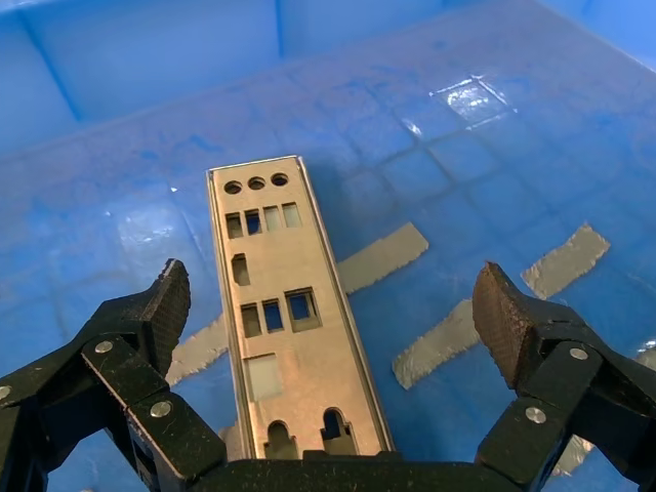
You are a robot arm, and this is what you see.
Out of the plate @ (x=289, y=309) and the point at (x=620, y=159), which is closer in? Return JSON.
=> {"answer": "plate @ (x=289, y=309)"}
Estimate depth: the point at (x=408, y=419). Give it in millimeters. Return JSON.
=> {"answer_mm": 159}
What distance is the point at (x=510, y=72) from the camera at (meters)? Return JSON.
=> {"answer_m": 0.278}
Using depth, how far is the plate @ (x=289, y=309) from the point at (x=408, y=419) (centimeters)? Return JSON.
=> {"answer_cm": 5.8}
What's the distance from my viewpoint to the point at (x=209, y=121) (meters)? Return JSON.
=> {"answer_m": 0.244}
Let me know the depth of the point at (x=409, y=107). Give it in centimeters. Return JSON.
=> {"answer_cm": 25.6}
